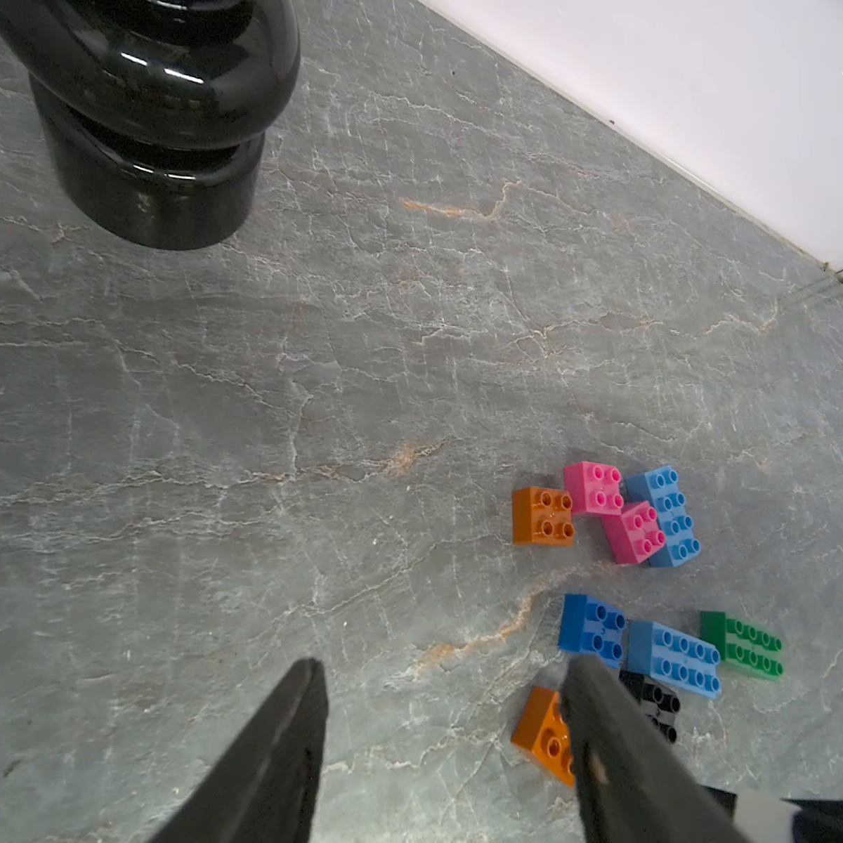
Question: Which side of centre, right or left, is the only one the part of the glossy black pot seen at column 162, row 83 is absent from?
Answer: right

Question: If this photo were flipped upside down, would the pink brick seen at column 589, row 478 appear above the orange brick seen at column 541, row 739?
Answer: no

